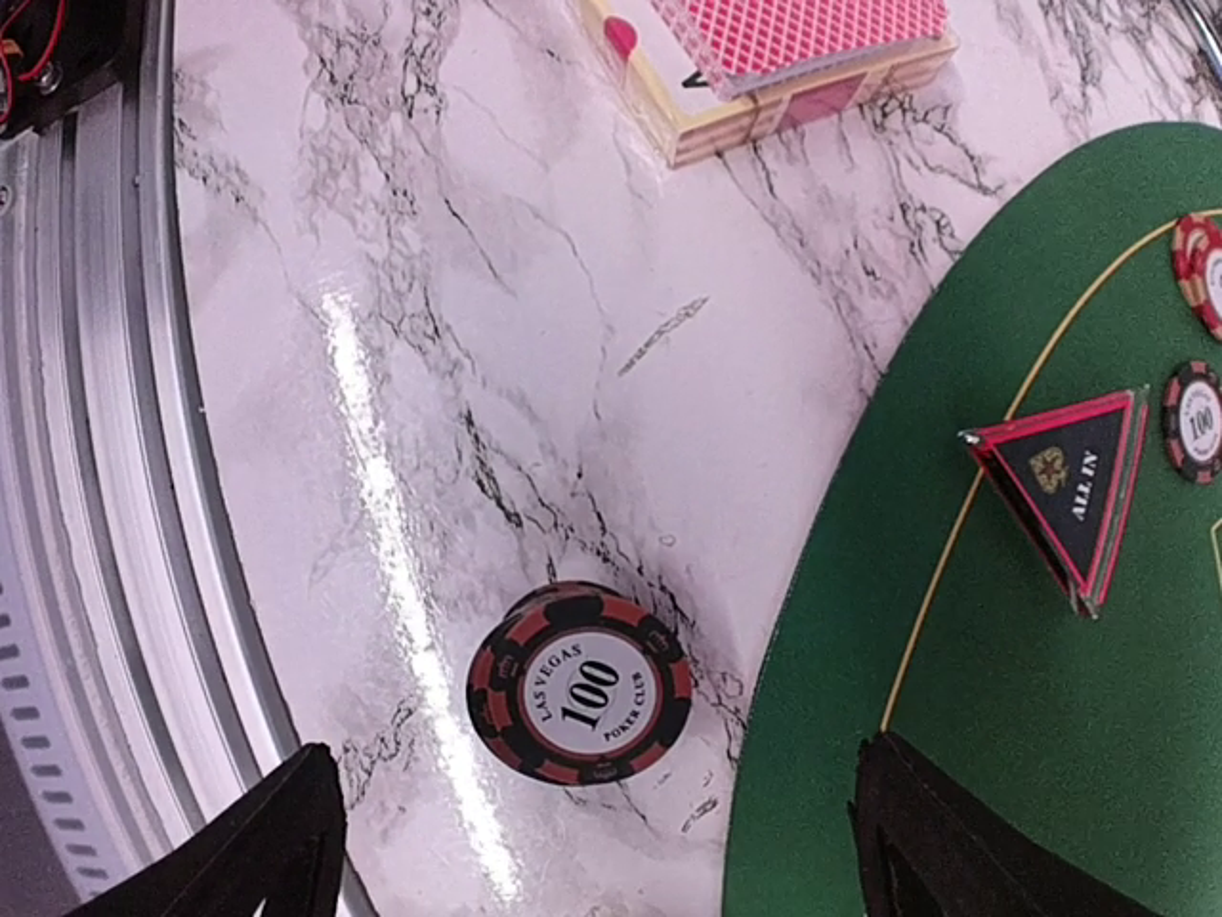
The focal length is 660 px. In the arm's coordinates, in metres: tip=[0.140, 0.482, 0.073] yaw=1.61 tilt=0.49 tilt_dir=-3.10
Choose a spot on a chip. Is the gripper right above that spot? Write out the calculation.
Chip: at (579, 682)
Going straight down, the gripper lands at: (602, 732)
Gap right in the image ≈ -0.004 m
Gap up in the image ≈ 0.010 m
Image right, in the arm's axes = (cos(yaw), sin(yaw)) = (cos(1.61), sin(1.61)) = (-0.039, 0.999)
Image up, in the arm's axes = (-sin(yaw), cos(yaw)) = (-0.999, -0.039)
Move = gap right * image right + gap up * image up = -0.004 * (-0.039, 0.999) + 0.010 * (-0.999, -0.039) = (-0.010, -0.004) m
Target = tip + move = (0.140, 0.482) + (-0.010, -0.004) = (0.130, 0.478) m
Distance to move = sqrt((-0.010)^2 + (-0.004)^2) = 0.011 m
Lined up (within 0.02 m)? 0.011 < 0.02, so yes
